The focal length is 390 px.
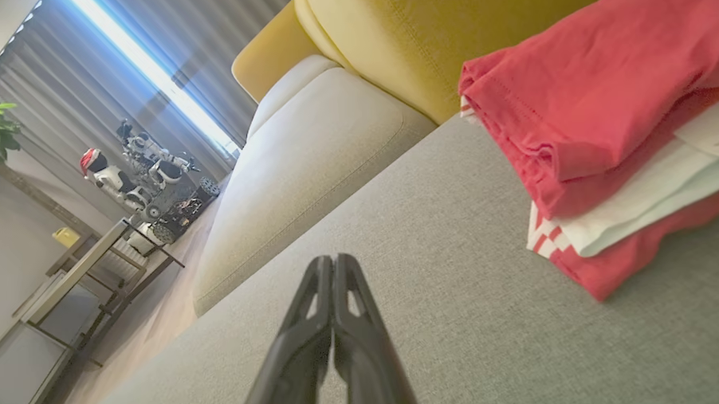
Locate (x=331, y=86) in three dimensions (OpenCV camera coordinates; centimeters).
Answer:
(-8.6, -34.4, 120.4)

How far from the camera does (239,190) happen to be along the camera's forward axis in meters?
0.968

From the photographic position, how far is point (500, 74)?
0.246 meters

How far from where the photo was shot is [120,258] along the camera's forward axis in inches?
118.28

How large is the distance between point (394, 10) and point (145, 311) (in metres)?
2.305

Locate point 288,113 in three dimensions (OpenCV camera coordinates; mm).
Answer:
(-236, -295, 1329)

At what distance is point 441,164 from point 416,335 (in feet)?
0.574

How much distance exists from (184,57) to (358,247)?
3669 millimetres

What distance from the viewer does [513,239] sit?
233mm

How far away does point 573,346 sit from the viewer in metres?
0.171

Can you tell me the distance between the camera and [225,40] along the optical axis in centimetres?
343.6

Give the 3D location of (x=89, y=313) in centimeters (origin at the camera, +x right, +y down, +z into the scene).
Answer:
(-181.5, 74.6, 244.6)

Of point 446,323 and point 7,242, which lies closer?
point 446,323

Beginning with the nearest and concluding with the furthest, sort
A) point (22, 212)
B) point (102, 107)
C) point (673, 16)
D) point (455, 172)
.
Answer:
point (673, 16) < point (455, 172) < point (22, 212) < point (102, 107)

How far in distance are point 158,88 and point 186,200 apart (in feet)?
3.469

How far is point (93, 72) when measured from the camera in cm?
329.8

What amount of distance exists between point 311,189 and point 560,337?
52.9 cm

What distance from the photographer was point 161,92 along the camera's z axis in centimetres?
347.5

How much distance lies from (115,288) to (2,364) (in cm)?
111.4

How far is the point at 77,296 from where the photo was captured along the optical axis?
244.8 centimetres

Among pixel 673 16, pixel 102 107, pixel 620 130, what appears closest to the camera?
pixel 620 130

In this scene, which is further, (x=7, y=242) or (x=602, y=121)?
(x=7, y=242)

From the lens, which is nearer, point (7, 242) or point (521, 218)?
point (521, 218)
